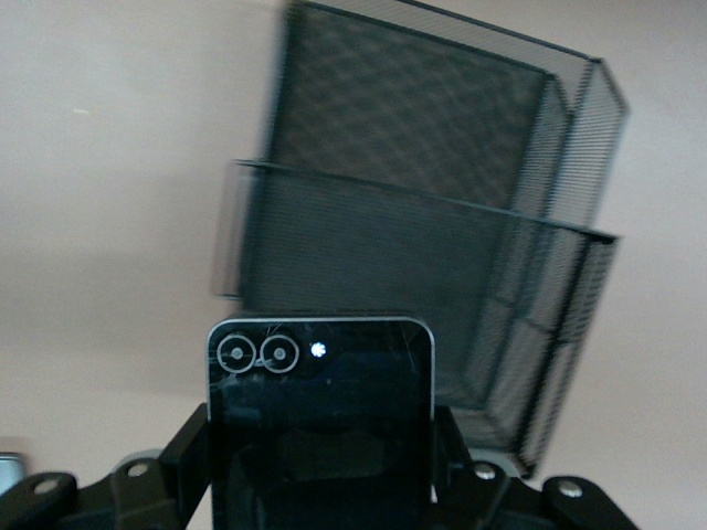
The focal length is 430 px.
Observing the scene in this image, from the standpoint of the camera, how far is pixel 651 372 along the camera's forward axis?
1.677ft

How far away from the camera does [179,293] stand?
407 mm

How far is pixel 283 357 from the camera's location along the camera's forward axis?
5.44 inches

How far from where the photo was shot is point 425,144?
404mm

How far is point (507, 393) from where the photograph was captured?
37.6 centimetres

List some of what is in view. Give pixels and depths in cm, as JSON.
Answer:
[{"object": "squarish black folded phone", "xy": [322, 420], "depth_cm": 14.1}, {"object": "basket", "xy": [442, 254], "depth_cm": 40.3}]

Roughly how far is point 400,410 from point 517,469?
250mm

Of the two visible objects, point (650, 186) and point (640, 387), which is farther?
point (640, 387)

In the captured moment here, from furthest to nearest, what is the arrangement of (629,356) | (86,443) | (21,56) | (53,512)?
(629,356) → (86,443) → (21,56) → (53,512)

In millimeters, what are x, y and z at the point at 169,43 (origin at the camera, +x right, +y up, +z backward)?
(-156, 187, -354)

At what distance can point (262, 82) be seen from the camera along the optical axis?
37.2 cm

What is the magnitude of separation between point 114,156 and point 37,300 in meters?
0.154

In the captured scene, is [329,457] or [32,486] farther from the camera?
[329,457]

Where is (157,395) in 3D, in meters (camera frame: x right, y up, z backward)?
(-0.201, -0.131, -0.429)

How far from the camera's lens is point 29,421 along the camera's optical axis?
0.417 meters

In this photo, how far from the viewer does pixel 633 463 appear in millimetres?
542

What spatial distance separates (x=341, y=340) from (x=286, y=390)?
2.5 centimetres

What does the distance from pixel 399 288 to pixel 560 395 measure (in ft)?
0.534
